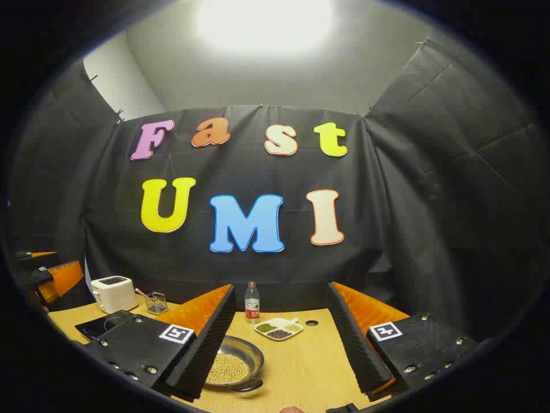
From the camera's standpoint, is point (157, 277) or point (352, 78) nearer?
point (157, 277)

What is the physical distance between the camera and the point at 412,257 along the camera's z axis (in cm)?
57.2

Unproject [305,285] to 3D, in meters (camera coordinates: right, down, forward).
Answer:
(0.140, 0.418, 0.785)

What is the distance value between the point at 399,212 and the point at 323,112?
875mm

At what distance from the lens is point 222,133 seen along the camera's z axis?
98.8 centimetres

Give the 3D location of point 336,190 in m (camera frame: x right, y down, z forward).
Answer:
(0.313, -0.093, 0.909)

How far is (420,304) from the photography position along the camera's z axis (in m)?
0.456

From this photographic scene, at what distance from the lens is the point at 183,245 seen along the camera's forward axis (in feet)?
2.647

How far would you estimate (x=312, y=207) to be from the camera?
88.1 centimetres

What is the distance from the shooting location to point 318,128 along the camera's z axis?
1029 millimetres

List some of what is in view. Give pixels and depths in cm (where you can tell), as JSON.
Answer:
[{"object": "bottle", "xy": [252, 303], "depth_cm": 64.1}, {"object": "wooden table", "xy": [306, 367]}]

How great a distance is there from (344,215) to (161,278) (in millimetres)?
1004

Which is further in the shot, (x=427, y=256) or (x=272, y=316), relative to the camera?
(x=272, y=316)

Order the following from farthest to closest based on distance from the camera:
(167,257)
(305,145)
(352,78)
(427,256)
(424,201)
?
(352,78) → (305,145) → (167,257) → (424,201) → (427,256)

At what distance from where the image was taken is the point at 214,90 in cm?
203.2

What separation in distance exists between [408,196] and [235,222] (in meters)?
0.814

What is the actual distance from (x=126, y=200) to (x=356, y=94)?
2.863 meters

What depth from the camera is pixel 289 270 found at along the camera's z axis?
80.4 centimetres
